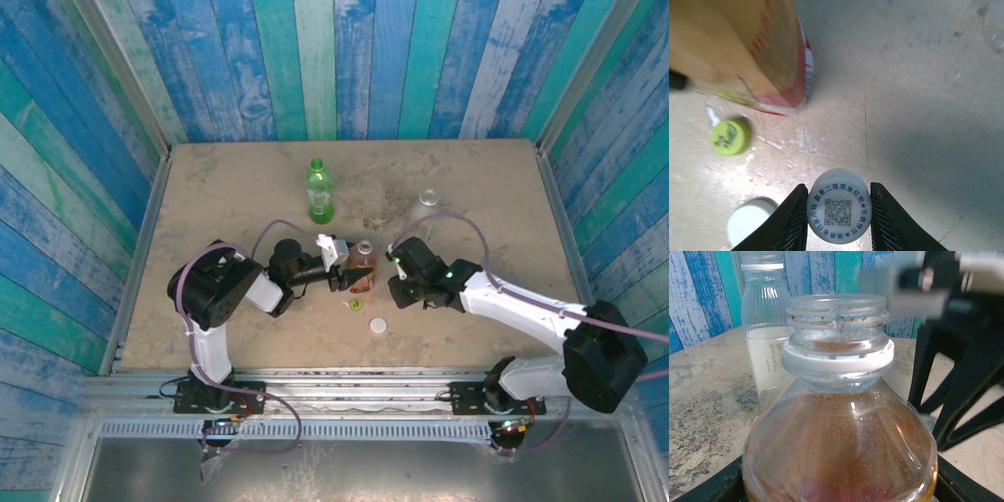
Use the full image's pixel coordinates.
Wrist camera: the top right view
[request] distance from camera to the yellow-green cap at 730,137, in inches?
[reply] 6.5 in
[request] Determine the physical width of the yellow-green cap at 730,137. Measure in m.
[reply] 0.032 m
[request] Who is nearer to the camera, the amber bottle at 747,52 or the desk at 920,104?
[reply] The amber bottle
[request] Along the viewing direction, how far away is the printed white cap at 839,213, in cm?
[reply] 8.7 cm
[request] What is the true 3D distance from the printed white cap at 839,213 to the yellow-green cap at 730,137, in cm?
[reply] 11.9 cm
